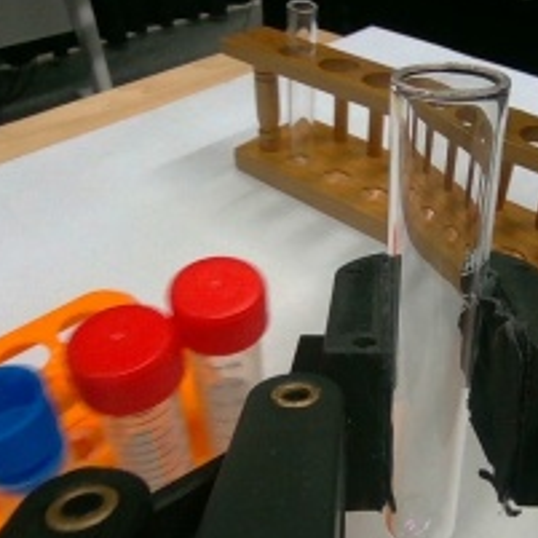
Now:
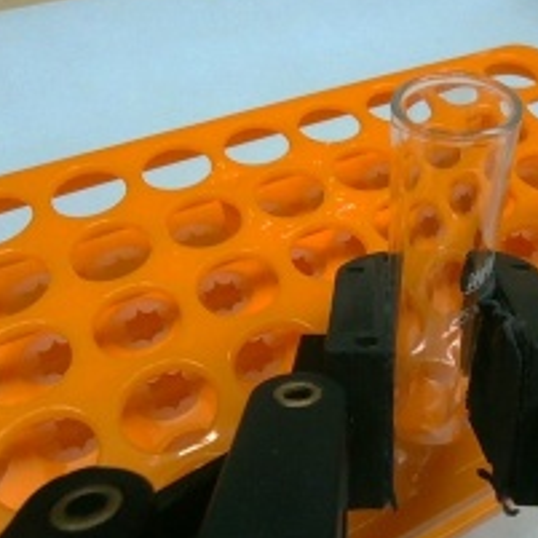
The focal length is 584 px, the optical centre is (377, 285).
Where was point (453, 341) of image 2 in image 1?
moved
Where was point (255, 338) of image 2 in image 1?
out of view
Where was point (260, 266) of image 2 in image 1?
out of view
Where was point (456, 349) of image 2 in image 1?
moved
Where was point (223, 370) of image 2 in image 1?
out of view
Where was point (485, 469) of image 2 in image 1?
on the gripper
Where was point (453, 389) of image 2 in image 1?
moved
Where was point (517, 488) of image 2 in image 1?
on the gripper
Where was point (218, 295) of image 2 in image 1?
out of view
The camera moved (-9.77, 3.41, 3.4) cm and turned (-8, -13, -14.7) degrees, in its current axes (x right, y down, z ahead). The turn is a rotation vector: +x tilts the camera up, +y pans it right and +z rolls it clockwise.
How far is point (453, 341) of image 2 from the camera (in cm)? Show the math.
Match in image 1: it moved, so can't triangulate
Estimated depth ~ 8.4 cm
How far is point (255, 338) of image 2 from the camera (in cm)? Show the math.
Match in image 1: out of view, so can't triangulate
Estimated depth ~ 12.2 cm
